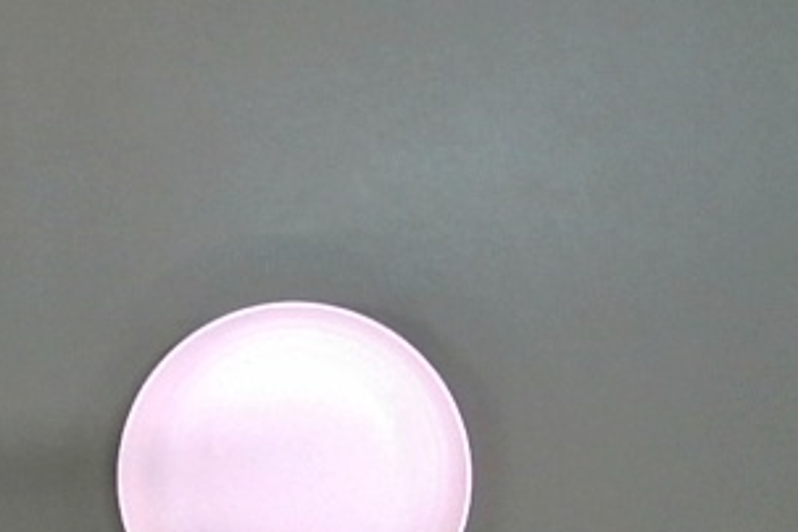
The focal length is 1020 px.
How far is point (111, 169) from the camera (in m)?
0.58
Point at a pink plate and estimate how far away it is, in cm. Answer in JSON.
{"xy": [293, 475], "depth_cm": 58.4}
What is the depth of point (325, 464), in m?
0.58
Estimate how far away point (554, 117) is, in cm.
58.1
